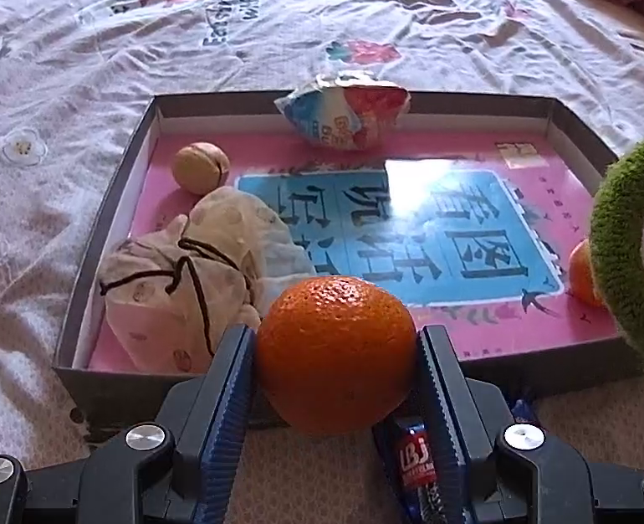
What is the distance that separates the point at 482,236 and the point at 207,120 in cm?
19.7

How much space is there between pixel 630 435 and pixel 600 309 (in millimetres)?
70

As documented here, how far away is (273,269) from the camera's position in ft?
0.684

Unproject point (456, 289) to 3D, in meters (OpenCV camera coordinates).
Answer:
(0.064, 0.014, 0.244)

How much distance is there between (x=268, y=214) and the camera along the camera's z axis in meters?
0.213

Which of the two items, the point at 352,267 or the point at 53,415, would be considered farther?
the point at 352,267

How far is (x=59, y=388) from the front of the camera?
19.5 cm

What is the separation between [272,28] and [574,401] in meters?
0.434

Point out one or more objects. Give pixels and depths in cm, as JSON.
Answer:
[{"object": "blue snack wrapper", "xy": [425, 502], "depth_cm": 15.1}, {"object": "drawstring cloth pouch", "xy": [182, 276], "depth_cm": 18.5}, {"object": "walnut", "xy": [201, 165], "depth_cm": 27.6}, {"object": "snack packet", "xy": [345, 113], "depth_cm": 29.7}, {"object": "shallow cardboard box", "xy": [123, 179], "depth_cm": 26.5}]

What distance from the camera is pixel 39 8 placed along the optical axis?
1.615 ft

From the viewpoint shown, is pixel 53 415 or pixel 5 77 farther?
pixel 5 77

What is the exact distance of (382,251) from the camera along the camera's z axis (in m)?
0.261

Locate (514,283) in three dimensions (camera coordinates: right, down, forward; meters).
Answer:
(0.096, 0.012, 0.247)

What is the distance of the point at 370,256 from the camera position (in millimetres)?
258

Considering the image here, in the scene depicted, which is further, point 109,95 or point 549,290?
point 109,95

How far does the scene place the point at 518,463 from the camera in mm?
72

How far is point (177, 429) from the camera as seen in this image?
0.273 ft
